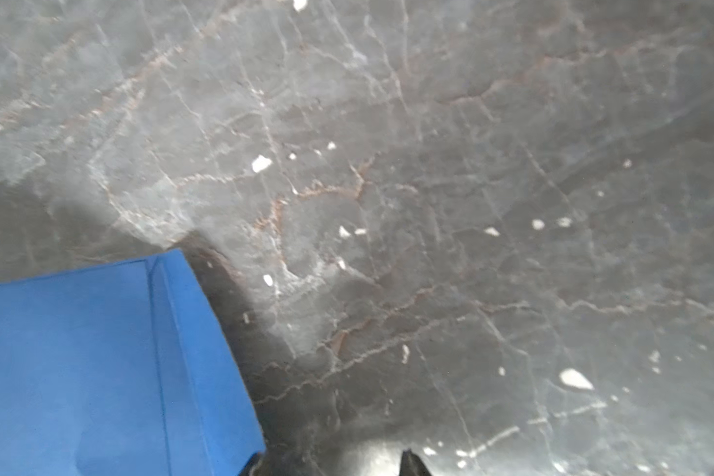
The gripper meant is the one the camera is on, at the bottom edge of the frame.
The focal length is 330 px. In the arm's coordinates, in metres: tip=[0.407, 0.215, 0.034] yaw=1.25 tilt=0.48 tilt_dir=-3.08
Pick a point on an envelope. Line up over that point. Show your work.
Envelope: at (38, 417)
Going straight down, the gripper lands at: (351, 434)
Gap right in the image ≈ -0.088 m
Gap up in the image ≈ 0.012 m
Image right, in the arm's axes = (cos(yaw), sin(yaw)) = (cos(1.25), sin(1.25)) = (0.315, 0.949)
Image up, in the arm's axes = (-sin(yaw), cos(yaw)) = (-0.949, 0.315)
Move = gap right * image right + gap up * image up = -0.088 * (0.315, 0.949) + 0.012 * (-0.949, 0.315) = (-0.039, -0.080) m
New position = tip + move = (0.407, 0.215) + (-0.039, -0.080) = (0.368, 0.135) m
Length of the move = sqrt((-0.039)^2 + (-0.080)^2) = 0.089 m
Already lined up (within 0.02 m)? 0.089 >= 0.02, so no
